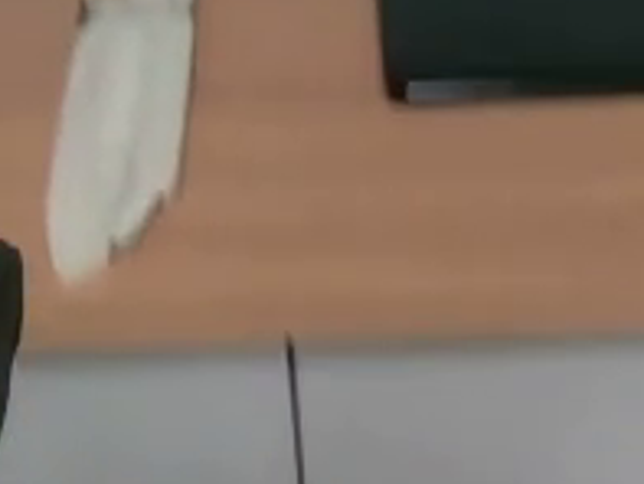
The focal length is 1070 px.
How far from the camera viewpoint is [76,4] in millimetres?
426

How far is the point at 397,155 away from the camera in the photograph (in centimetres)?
34.3

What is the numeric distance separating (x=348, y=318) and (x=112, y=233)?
0.237 ft

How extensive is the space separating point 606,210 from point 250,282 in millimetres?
109

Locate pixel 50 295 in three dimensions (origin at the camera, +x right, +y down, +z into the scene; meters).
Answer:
(-0.075, 0.015, 0.298)

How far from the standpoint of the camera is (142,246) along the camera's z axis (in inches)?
12.38

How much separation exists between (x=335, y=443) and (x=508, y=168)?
107 mm

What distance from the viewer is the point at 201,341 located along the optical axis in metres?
0.30

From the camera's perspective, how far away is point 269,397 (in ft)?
1.10

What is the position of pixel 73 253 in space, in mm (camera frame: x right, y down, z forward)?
(-69, 4, 302)

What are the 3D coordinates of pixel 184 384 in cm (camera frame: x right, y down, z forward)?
(-4.2, 4.4, 32.9)

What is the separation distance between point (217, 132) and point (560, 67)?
0.12 m

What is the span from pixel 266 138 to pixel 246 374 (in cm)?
7.8

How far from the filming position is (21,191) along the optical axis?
1.104ft

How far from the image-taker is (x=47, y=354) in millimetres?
315

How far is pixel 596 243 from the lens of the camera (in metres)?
0.31

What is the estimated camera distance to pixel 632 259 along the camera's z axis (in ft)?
1.00

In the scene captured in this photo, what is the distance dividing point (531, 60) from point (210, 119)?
114 mm
